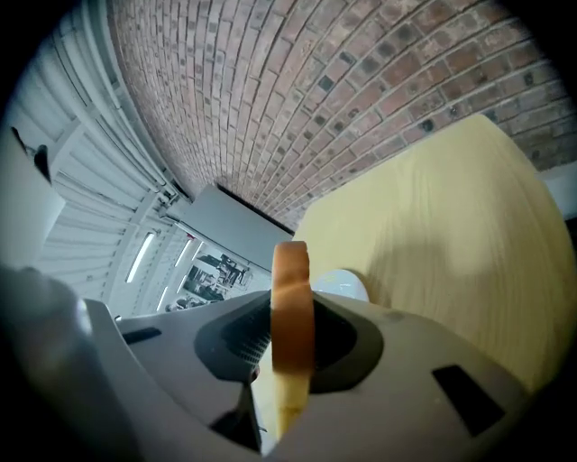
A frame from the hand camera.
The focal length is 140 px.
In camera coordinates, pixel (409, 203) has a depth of 18 cm.
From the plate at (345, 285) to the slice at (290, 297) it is 15 cm.
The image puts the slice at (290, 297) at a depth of 8 cm.
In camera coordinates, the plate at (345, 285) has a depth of 20 cm.
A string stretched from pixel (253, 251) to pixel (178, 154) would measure 145 cm.
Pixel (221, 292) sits 476 cm from the camera.
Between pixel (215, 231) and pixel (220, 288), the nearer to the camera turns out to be pixel (215, 231).
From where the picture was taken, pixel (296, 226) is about 159 cm away.
